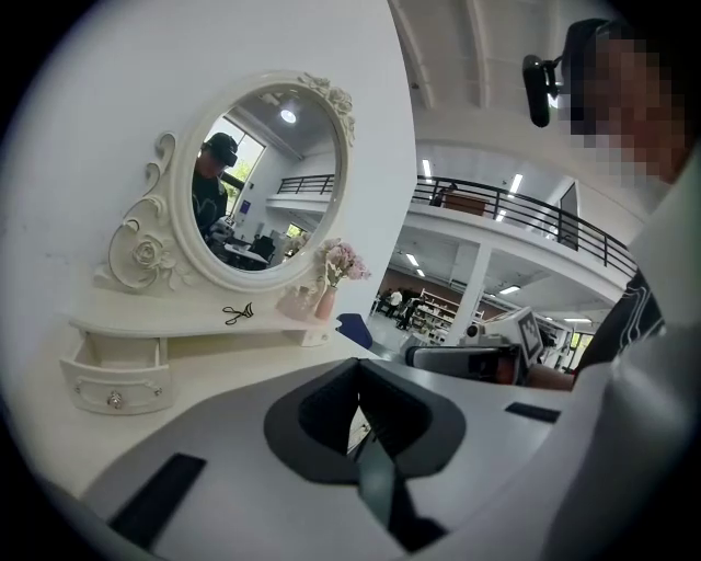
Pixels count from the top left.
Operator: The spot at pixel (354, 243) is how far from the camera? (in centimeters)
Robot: 78.2 cm
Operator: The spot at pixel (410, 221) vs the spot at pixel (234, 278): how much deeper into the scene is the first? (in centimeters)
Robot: 282.6 cm
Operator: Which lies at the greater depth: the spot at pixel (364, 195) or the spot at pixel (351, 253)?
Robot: the spot at pixel (364, 195)
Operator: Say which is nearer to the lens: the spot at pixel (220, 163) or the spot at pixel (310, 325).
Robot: the spot at pixel (220, 163)
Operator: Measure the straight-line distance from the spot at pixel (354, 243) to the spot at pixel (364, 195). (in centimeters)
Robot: 23.0 cm
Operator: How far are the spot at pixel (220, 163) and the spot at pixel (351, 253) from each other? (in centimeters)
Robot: 44.5 cm
